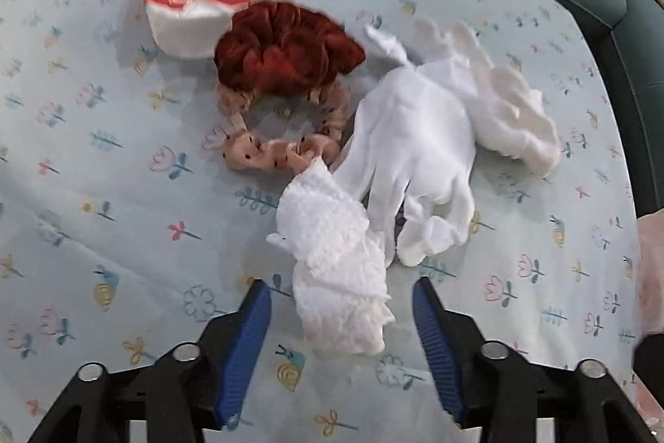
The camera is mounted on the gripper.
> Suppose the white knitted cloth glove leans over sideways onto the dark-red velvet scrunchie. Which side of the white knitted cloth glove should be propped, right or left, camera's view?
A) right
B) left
B) left
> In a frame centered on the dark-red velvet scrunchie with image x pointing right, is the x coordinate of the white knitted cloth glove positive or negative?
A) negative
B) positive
B) positive
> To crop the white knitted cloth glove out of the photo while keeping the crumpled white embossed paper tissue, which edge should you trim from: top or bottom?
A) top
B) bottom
A) top
